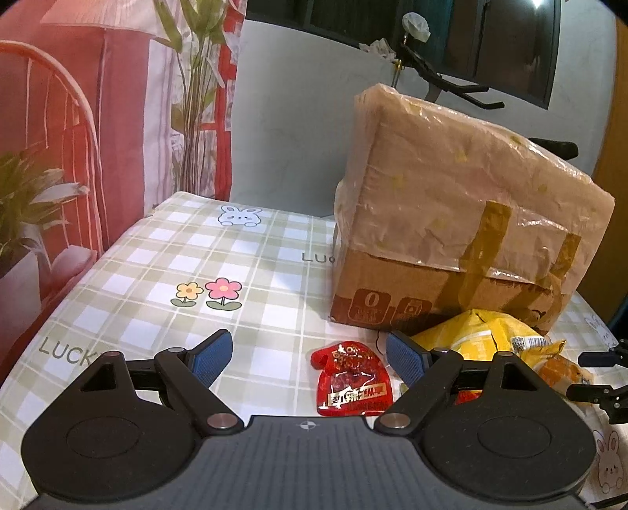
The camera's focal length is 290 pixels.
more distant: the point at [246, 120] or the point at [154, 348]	The point at [246, 120].
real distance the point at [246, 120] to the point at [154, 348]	1.032 meters.
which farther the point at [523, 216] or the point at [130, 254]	The point at [130, 254].
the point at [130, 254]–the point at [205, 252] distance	0.106 meters.
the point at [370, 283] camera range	0.266 meters.
